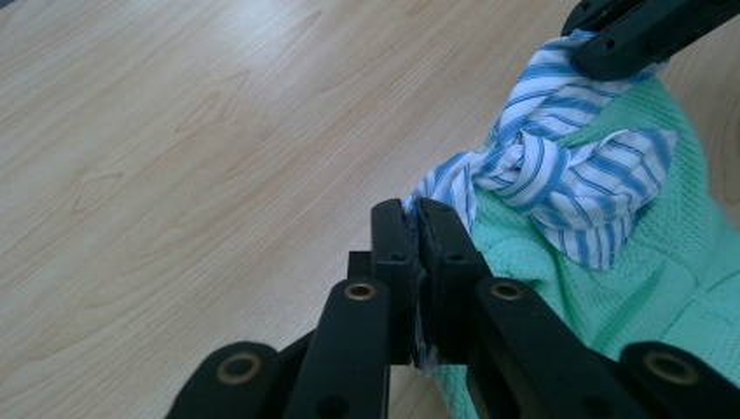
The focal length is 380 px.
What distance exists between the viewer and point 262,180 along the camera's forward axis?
0.688 feet

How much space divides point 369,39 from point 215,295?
0.620 ft

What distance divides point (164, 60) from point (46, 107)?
0.076 m

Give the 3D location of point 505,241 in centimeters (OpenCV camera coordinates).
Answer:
(4.3, 1.0, 12.1)

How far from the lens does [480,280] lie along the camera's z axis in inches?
2.83

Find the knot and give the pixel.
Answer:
(526,166)

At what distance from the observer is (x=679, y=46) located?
0.120 m

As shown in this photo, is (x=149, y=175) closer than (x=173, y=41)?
Yes

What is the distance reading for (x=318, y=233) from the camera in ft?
0.644

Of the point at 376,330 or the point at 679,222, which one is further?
the point at 679,222

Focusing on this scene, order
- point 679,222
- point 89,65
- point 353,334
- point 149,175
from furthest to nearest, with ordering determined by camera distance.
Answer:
point 89,65, point 149,175, point 679,222, point 353,334

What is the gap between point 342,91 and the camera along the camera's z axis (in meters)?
0.237

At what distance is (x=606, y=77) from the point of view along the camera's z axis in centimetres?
13.1

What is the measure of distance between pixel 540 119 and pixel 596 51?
0.087ft

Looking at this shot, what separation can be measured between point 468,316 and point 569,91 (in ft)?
0.335

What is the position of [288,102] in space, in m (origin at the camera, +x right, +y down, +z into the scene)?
(-0.050, -0.067, 0.234)

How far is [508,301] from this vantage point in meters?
0.066

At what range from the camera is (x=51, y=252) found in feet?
0.633
